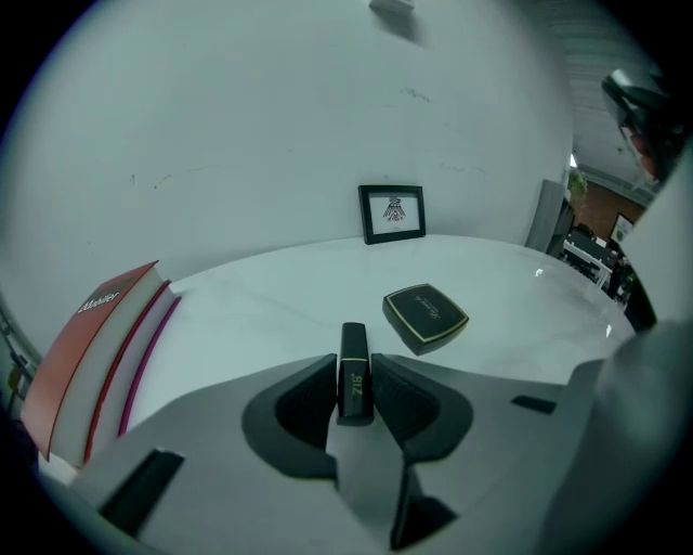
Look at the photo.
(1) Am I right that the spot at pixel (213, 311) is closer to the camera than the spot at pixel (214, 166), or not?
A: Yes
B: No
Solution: A
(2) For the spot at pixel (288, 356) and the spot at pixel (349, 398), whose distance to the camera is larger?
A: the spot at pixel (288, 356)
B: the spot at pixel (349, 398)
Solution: A
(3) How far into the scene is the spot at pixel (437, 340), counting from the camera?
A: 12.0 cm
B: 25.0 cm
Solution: A
